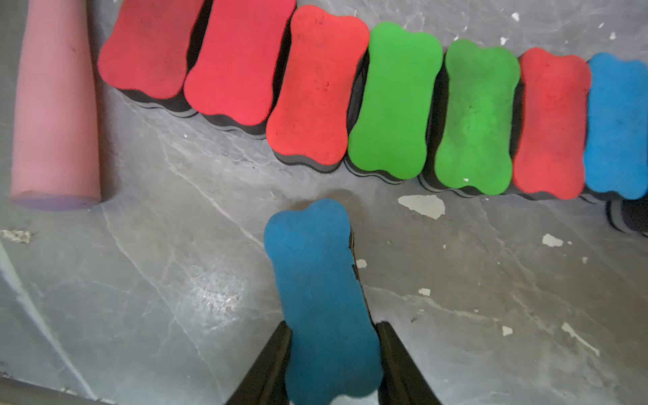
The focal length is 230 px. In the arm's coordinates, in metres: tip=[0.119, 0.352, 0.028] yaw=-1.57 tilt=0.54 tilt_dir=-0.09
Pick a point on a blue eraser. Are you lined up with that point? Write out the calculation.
Blue eraser: pixel (316, 266)
Spot straight below the gripper: (332, 334)
Offset right in the image ≈ -0.007 m
Offset up in the image ≈ 0.027 m
Image right, in the arm's axes = (cos(yaw), sin(yaw)) = (cos(-1.57), sin(-1.57)) = (0.001, -1.000)
Image up, in the arm's axes = (-sin(yaw), cos(yaw)) = (1.000, 0.001)
Move = offset right × image right + offset up × image up = -0.007 × (0.001, -1.000) + 0.027 × (1.000, 0.001) = (0.027, 0.007) m
Target = tip + move = (0.119, 0.352) + (0.027, 0.007) = (0.146, 0.359) m
Length of the move = √(0.027² + 0.007²) = 0.028 m
Lined up (within 0.02 m)? 0.028 ≥ 0.02, so no
